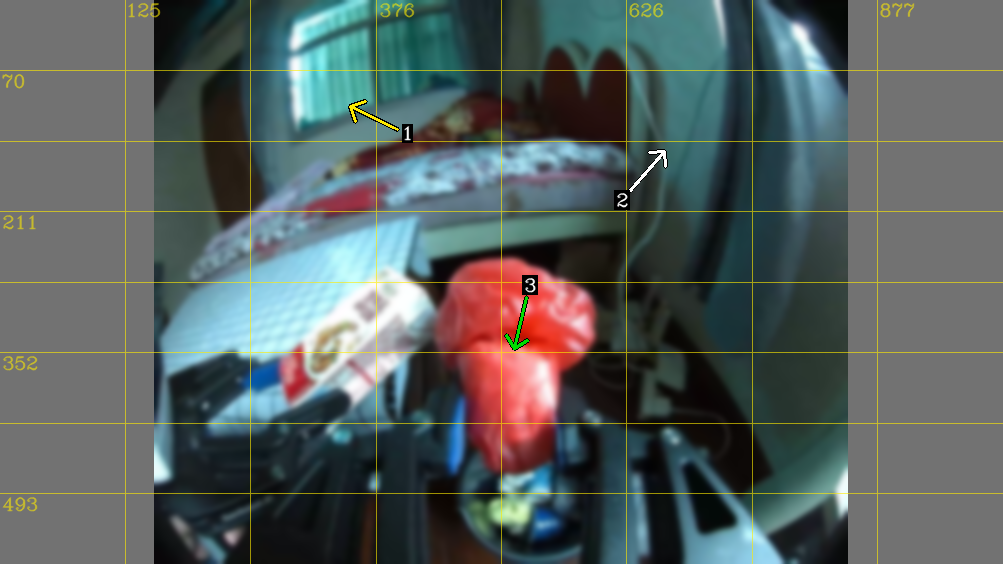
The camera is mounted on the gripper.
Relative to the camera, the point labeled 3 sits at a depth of 0.09 m.
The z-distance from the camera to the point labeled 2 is 0.62 m.
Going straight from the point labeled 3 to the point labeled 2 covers 0.87 m.
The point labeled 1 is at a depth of 1.47 m.
